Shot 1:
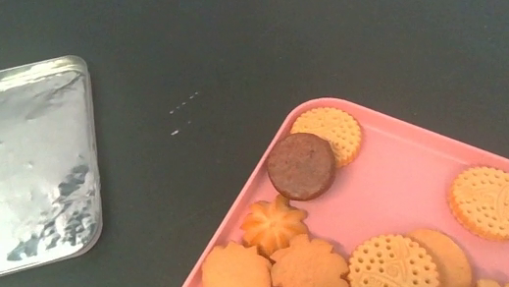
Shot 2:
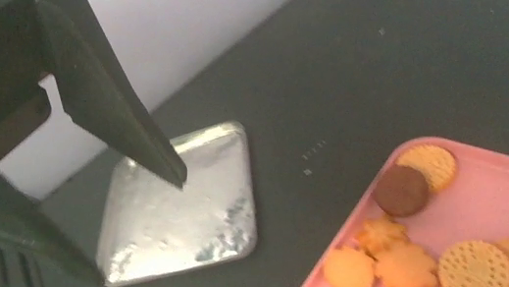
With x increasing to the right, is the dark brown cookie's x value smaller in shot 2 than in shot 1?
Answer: no
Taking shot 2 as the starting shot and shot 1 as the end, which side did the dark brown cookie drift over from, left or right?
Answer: right
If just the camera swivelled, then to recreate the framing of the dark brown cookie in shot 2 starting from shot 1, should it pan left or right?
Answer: left
